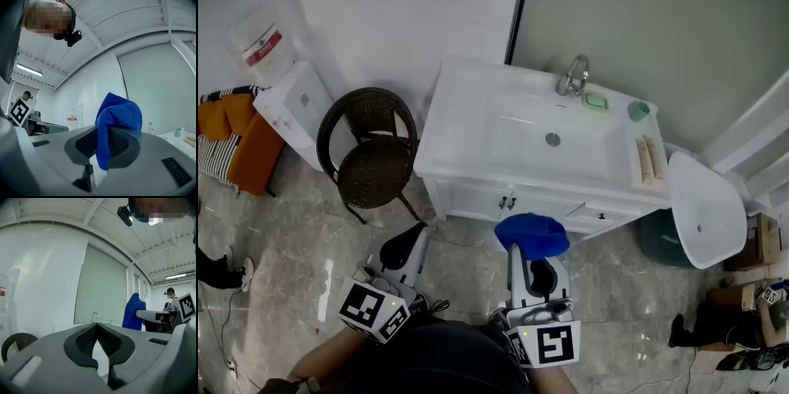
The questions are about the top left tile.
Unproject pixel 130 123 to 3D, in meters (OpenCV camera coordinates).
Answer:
(0.054, 0.043, 0.084)

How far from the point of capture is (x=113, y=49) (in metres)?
1.20

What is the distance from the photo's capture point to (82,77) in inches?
64.73

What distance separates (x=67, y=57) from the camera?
1474mm

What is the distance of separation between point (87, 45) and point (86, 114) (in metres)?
1.71

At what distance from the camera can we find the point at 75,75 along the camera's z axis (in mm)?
1928

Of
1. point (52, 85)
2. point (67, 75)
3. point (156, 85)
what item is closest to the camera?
point (156, 85)

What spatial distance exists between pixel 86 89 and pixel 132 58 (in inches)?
51.94

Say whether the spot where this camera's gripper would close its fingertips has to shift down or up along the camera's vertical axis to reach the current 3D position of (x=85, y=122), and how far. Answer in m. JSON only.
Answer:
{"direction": "down", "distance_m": 0.474}

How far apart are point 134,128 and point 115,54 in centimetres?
164.7

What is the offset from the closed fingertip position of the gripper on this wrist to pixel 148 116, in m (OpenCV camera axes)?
(0.743, 0.237, 0.561)

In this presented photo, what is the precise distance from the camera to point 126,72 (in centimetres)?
103.9

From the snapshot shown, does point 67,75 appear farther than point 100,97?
Yes

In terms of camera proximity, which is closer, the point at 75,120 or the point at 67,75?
the point at 75,120

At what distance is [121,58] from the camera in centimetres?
116.9

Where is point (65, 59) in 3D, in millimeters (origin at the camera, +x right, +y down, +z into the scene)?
(-1065, -1223, 1543)

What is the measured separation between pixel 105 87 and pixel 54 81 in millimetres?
2922

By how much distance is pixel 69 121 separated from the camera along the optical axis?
1.11m

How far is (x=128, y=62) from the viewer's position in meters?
1.04

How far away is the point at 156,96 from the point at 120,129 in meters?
1.04

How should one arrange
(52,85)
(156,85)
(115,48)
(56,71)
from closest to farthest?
(156,85)
(115,48)
(56,71)
(52,85)

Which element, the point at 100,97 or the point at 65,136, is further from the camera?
the point at 100,97

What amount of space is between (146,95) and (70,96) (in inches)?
79.22

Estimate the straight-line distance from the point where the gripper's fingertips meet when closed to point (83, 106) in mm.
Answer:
1299

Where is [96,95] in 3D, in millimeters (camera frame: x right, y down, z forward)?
(-36, -59, 1186)

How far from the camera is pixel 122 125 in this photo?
0.09 metres

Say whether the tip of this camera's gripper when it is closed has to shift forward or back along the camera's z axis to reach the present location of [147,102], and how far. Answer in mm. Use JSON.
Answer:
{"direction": "forward", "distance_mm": 609}
